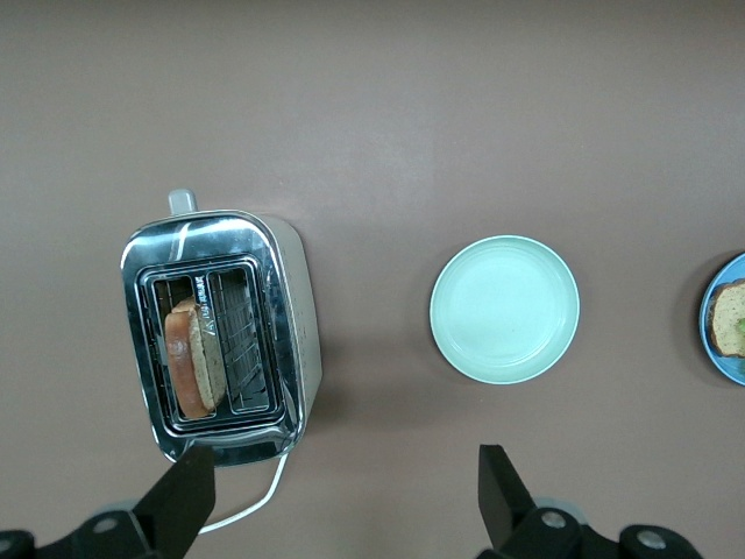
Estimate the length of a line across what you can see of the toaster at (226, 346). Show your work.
Real size ~ 24.6 cm
Opposite edges: (204, 210), (246, 462)
Size in pixels = sqrt((246 - 204)**2 + (462 - 210)**2) = 255 px
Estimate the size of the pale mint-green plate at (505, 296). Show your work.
Real size ~ 19.7 cm
Opposite edges: (430, 309), (579, 309)
Size in pixels = 579 - 430 = 149 px
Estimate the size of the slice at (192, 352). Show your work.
Real size ~ 10.5 cm
Opposite edges: (181, 302), (207, 414)
Size in pixels = sqrt((207 - 181)**2 + (414 - 302)**2) = 115 px
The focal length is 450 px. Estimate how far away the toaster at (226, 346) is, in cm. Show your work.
Depth = focal length * real size / size in pixels = 450 * 24.6 / 255 = 43.4 cm
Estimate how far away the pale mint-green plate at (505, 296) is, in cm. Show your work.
Depth = focal length * real size / size in pixels = 450 * 19.7 / 149 = 59.5 cm
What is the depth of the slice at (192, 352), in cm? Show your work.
Depth = focal length * real size / size in pixels = 450 * 10.5 / 115 = 41.1 cm
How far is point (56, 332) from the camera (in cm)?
60.3
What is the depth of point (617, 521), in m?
0.649
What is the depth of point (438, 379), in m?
0.621
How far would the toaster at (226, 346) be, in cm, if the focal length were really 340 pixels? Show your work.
Depth = focal length * real size / size in pixels = 340 * 24.6 / 255 = 32.8 cm
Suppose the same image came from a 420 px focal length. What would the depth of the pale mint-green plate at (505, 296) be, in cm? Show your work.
Depth = focal length * real size / size in pixels = 420 * 19.7 / 149 = 55.5 cm
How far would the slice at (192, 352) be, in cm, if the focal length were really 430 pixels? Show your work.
Depth = focal length * real size / size in pixels = 430 * 10.5 / 115 = 39.3 cm
